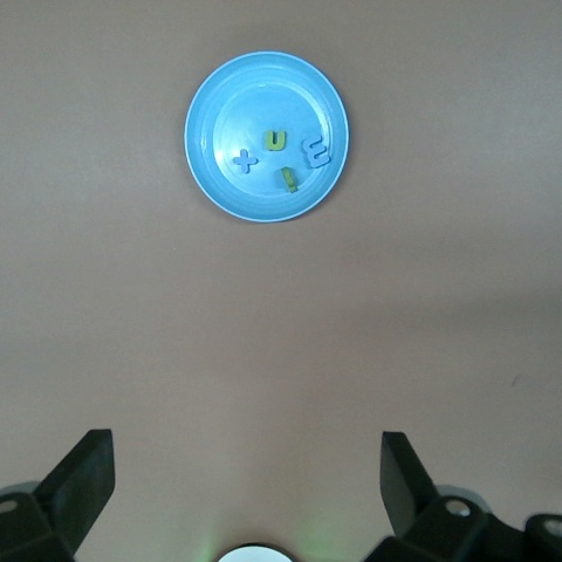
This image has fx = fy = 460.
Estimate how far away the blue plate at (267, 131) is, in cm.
53.9
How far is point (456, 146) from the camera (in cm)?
56.3
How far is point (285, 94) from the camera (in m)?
0.55
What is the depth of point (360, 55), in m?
0.55
